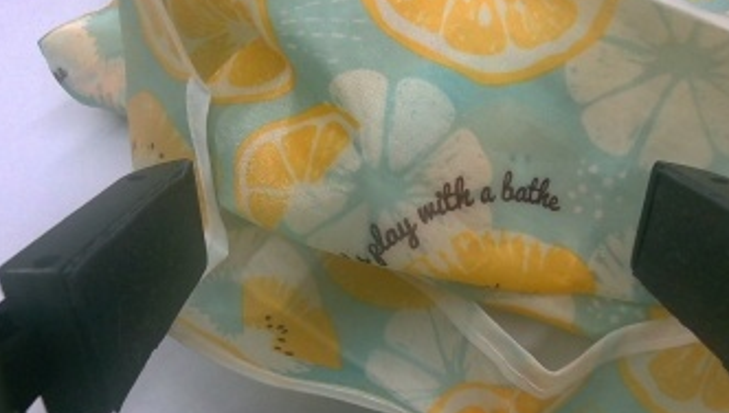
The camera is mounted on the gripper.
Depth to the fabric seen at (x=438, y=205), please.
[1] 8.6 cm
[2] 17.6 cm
1
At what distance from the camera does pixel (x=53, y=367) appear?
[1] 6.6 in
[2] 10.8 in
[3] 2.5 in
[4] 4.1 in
3
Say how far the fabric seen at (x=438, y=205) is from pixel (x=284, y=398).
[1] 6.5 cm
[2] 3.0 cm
1
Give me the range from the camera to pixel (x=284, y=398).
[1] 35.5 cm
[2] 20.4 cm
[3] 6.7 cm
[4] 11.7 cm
4
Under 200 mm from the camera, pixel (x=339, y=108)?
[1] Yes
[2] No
1
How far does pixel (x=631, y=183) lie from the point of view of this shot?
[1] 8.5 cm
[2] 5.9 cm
1
